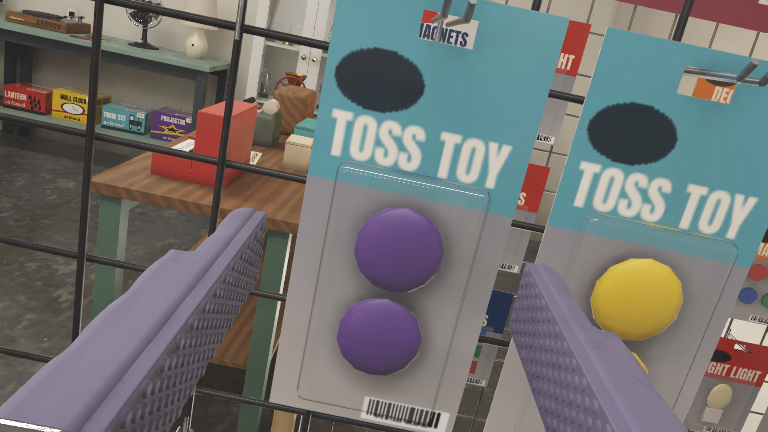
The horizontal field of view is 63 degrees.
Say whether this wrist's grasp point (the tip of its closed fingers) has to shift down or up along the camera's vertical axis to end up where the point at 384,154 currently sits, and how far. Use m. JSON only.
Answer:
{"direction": "up", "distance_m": 0.044}

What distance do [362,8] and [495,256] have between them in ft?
0.388

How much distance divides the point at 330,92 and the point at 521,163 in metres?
0.084

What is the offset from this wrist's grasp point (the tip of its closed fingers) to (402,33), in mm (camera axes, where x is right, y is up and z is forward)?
(5, 90, 40)

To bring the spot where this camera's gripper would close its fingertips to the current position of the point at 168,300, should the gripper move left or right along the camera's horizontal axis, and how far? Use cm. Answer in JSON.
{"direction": "left", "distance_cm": 4.8}

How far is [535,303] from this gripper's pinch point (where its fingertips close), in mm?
49

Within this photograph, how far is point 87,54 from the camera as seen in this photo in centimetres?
417.2

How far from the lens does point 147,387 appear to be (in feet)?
0.350

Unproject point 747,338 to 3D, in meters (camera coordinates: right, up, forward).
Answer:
(1.301, -0.438, 2.244)

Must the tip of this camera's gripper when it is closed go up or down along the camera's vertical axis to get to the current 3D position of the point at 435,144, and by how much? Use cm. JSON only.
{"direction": "up", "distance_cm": 4.8}

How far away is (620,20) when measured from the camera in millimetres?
4352

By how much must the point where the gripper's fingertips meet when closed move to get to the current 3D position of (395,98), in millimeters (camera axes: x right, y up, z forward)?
(3, 66, 48)

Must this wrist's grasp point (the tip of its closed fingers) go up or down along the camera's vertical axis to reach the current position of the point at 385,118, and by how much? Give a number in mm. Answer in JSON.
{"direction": "up", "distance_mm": 58}

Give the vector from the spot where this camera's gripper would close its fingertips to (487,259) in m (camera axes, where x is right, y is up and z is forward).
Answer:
(0.043, -0.001, 0.068)

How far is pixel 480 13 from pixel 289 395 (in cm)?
19.5

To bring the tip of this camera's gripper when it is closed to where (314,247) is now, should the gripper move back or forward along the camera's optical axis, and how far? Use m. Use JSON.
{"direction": "forward", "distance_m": 0.071}

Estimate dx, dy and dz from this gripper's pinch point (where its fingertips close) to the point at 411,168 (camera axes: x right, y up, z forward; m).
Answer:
(0.009, 0.038, 0.057)

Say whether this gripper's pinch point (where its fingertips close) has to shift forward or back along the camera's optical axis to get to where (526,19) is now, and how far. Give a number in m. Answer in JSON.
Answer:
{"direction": "forward", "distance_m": 0.036}

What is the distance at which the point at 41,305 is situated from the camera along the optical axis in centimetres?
257.2

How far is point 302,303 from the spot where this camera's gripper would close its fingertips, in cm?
9.2
